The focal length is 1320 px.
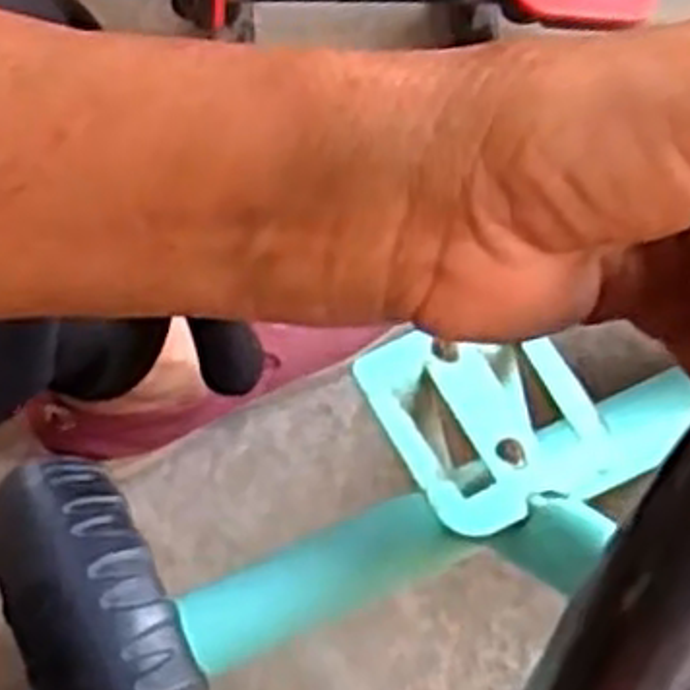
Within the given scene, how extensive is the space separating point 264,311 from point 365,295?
2.4 centimetres

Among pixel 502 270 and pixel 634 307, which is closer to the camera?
pixel 502 270

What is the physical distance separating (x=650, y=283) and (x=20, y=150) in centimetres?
14.3

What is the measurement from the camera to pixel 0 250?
27.0 centimetres

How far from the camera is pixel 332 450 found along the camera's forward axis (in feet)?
2.428

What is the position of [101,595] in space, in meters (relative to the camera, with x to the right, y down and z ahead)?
(-0.092, 0.095, 0.498)

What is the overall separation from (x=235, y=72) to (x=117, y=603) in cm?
29.2

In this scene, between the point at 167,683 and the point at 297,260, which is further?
the point at 167,683

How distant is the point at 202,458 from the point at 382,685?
6.16 inches

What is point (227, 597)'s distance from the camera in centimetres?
58.5

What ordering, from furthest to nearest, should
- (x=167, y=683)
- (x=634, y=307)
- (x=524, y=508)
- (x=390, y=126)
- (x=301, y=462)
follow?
1. (x=301, y=462)
2. (x=524, y=508)
3. (x=167, y=683)
4. (x=634, y=307)
5. (x=390, y=126)

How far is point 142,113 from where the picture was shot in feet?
0.841

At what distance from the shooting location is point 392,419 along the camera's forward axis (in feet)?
1.904

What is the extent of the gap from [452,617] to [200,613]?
0.184 m

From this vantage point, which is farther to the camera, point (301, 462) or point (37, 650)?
point (301, 462)

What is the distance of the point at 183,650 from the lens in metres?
0.507

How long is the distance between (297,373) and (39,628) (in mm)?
258

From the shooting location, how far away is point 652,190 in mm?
240

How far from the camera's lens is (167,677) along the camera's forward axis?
19.60 inches

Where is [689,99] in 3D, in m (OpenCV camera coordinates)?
(0.060, -0.043, 0.234)

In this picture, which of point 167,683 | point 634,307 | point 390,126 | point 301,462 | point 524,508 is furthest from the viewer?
point 301,462

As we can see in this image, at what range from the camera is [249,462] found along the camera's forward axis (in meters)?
0.740

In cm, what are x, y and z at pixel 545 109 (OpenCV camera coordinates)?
(3.6, -4.3, 24.0)
